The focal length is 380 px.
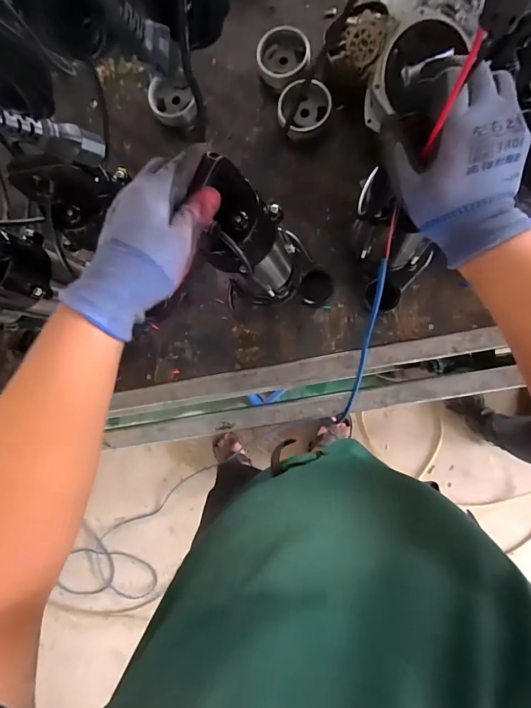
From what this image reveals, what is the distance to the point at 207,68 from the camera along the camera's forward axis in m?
0.676

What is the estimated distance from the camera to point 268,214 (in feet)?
1.388

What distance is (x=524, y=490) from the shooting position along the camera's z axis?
1295 mm

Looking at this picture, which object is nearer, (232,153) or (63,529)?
(63,529)

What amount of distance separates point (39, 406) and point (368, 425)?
4.092 ft

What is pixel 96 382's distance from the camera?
0.996 feet

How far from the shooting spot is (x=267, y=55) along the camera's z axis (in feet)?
2.138

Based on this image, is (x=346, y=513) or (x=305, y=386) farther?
(x=305, y=386)

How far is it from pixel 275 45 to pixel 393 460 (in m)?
1.246

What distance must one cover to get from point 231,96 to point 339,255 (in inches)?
13.69

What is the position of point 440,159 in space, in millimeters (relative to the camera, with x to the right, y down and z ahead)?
(138, -153, 298)

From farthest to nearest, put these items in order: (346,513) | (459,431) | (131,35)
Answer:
1. (459,431)
2. (346,513)
3. (131,35)

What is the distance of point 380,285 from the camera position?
1.432 ft

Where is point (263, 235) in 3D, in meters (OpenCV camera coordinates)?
(-0.003, -0.135, 0.430)

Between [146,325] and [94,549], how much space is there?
1203mm

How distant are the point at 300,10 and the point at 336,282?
1.689 feet

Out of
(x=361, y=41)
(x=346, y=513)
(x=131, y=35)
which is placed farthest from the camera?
(x=361, y=41)

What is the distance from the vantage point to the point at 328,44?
61.4 centimetres

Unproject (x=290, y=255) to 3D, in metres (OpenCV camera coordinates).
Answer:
(0.037, -0.147, 0.562)

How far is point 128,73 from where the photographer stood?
2.286ft

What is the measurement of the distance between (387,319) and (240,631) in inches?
19.53

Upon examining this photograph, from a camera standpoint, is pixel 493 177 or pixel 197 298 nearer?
pixel 493 177

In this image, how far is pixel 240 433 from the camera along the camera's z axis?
141.0cm
